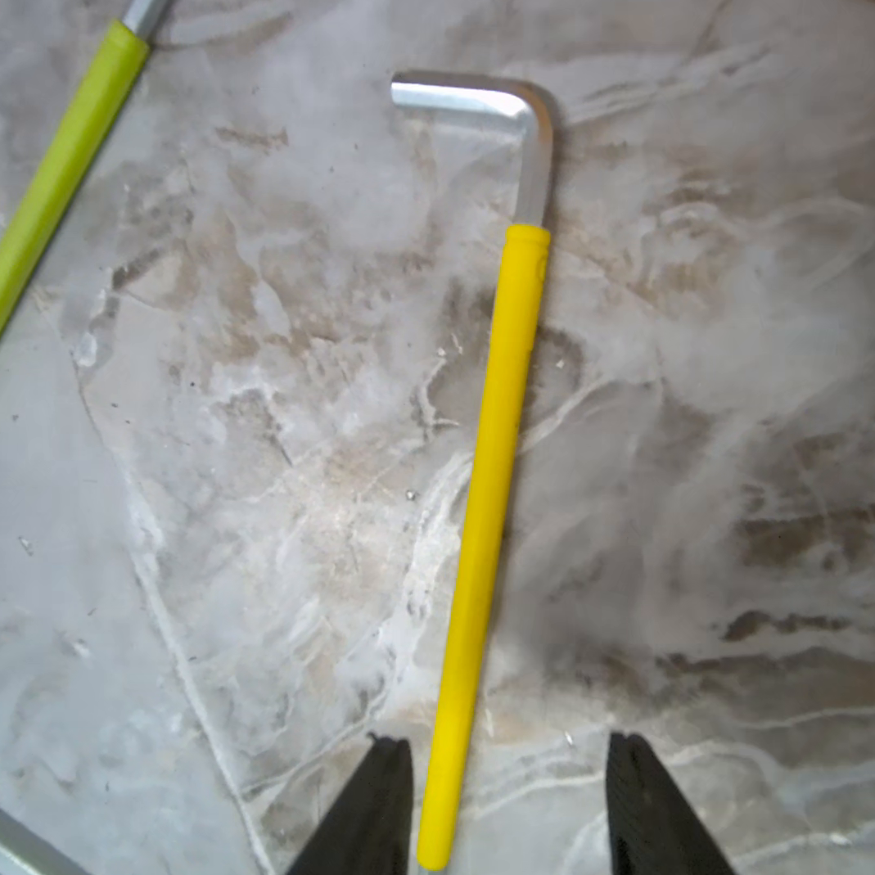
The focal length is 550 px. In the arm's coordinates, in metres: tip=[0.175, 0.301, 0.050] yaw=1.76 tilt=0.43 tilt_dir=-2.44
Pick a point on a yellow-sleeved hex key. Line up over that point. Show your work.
Yellow-sleeved hex key: pixel (509, 103)
Spot straight below the gripper: (547, 670)
Offset right in the picture ≈ -0.008 m
Offset up in the picture ≈ 0.117 m
Picture right, in the arm's axes = (cos(yaw), sin(yaw)) = (cos(1.76), sin(1.76)) = (-0.188, 0.982)
Picture up, in the arm's axes = (-sin(yaw), cos(yaw)) = (-0.982, -0.188)
Move = offset right · picture right + offset up · picture up = -0.008 · (-0.188, 0.982) + 0.117 · (-0.982, -0.188) = (-0.113, -0.030) m
New position = tip + move = (0.175, 0.301) + (-0.113, -0.030) = (0.062, 0.271) m
Length of the move = √((-0.113)² + (-0.030)²) = 0.117 m
Lined up before moving (within 0.02 m)? 0.117 ≥ 0.02, so no
